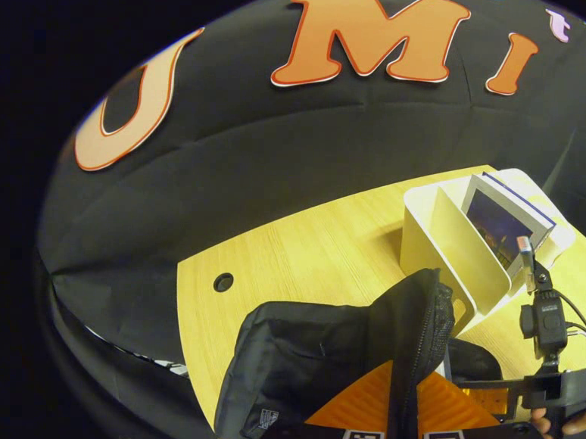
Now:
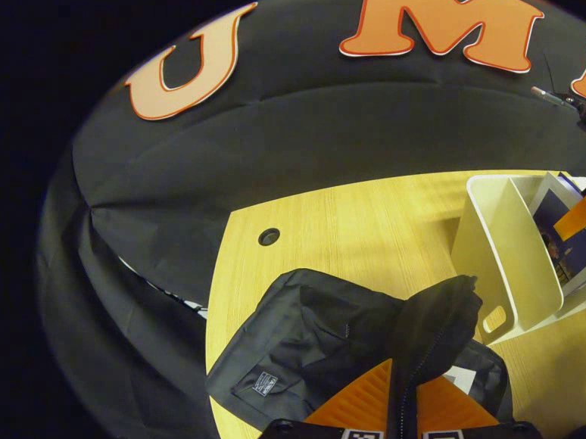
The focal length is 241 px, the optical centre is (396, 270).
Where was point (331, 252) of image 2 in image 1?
[289, 284]
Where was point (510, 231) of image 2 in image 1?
[449, 232]
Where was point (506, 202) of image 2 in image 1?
[440, 207]
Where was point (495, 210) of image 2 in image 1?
[432, 215]
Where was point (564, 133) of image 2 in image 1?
[481, 131]
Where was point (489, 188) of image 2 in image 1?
[423, 197]
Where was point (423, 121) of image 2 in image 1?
[349, 144]
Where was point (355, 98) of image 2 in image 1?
[285, 130]
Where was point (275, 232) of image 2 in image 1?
[228, 277]
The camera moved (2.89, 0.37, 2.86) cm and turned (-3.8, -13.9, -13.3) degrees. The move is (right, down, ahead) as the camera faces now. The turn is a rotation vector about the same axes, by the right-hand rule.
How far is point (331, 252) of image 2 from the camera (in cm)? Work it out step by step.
Same point in image 1: (289, 284)
Lens distortion: too large to triangulate
Estimated depth ≈ 48.6 cm
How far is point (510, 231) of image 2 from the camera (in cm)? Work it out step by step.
Same point in image 1: (449, 232)
Lens distortion: too large to triangulate
Estimated depth ≈ 38.0 cm
